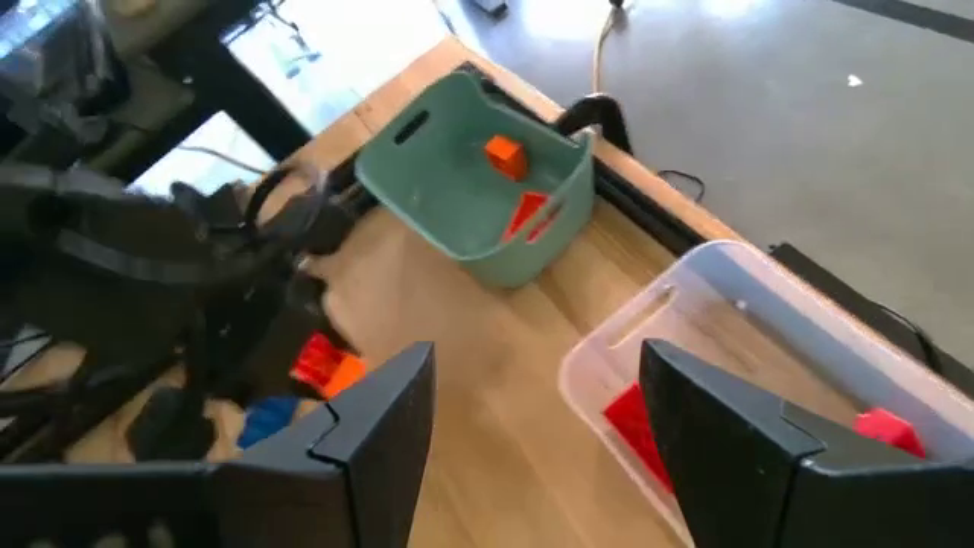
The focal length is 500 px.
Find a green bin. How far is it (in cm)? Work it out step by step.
Position in the image: (423, 168)
Opposite edges: (430, 241), (527, 118)
Size in the image = sqrt((527 - 430)**2 + (241 - 118)**2) = 157 px
Actual size ~ 14.5 cm
Depth = focal length * actual size / size in the image = 500 * 14.5 / 157 = 46.2 cm
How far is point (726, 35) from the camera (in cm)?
158.7
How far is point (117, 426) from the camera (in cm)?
51.0
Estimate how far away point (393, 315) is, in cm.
45.1
